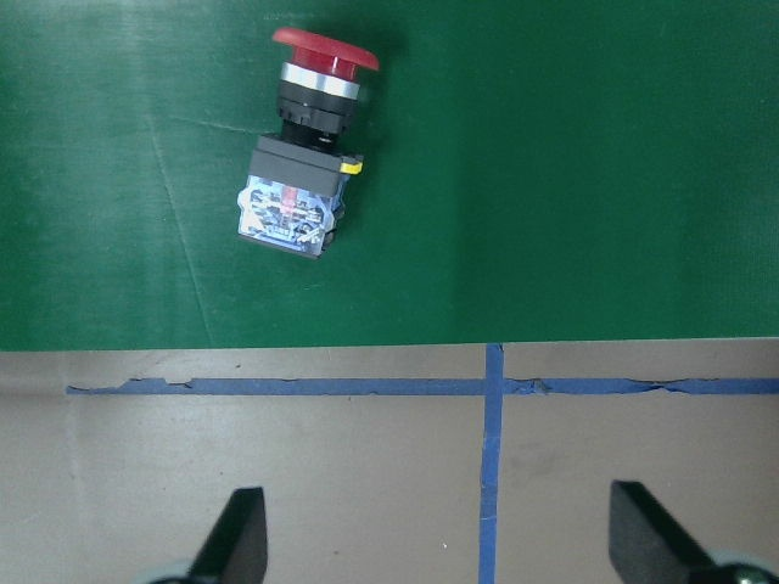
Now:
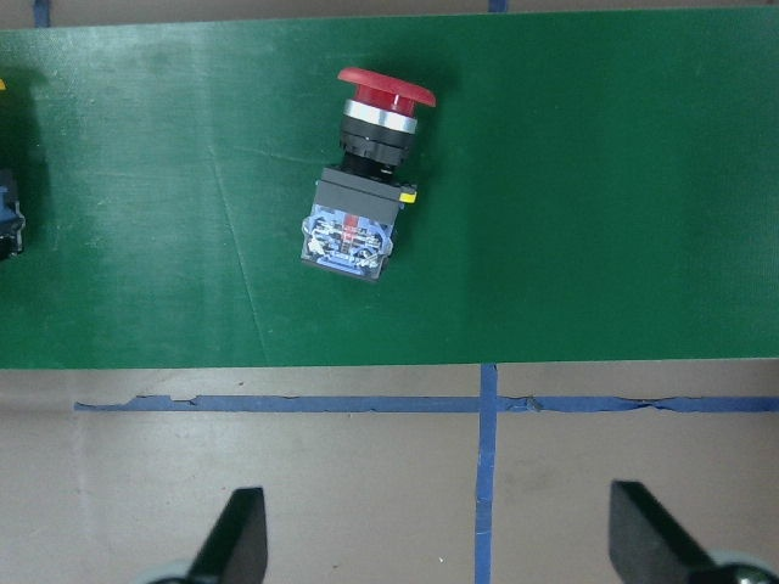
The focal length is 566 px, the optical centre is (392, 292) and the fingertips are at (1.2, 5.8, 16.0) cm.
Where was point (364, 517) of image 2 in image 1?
[366, 503]
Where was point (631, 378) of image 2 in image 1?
[641, 359]
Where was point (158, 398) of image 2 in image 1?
[153, 381]
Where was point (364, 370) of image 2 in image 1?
[364, 352]
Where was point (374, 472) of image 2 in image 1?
[376, 457]
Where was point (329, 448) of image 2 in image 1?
[329, 432]
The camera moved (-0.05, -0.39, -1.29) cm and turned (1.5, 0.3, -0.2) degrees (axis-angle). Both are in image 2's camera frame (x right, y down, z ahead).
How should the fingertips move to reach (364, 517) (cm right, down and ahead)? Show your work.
Match in image 1: (366, 503)
Lens distortion: small
Corrected for the turn = (366, 503) rotated by (-1.5, -0.3, 0.2) degrees = (362, 520)
Disparity in y = 520 − 517 = 3 px, too small to triangulate
Depth ≈ 35.4 cm
Right of the camera = (x − centre x) × depth ÷ focal length = (364 − 392) × 35.4 ÷ 566 = -1.8 cm
Down from the camera = (y − centre y) × depth ÷ focal length = (517 − 292) × 35.4 ÷ 566 = 14.1 cm
Offset = (right, down, depth) − fingertips = (-1.8, 14.1, 35.4) − (1.2, 5.8, 16.0) = (-3.0, 8.3, 19.4) cm
Would the fingertips close on that exact spot? no
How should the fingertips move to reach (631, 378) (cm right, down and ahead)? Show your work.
Match in image 1: (641, 359)
Lens distortion: small
Corrected for the turn = (641, 359) rotated by (-1.5, -0.3, 0.2) degrees = (638, 375)
Disparity in x = 638 − 631 = 7 px, too small to triangulate
Depth ≈ 33.4 cm
Right of the camera = (x − centre x) × depth ÷ focal length = (631 − 392) × 33.4 ÷ 566 = 14.1 cm
Down from the camera = (y − centre y) × depth ÷ focal length = (378 − 292) × 33.4 ÷ 566 = 5.1 cm
Offset = (right, down, depth) − fingertips = (14.1, 5.1, 33.4) − (1.2, 5.8, 16.0) = (12.9, -0.7, 17.4) cm
Would the fingertips close on that exact spot? no
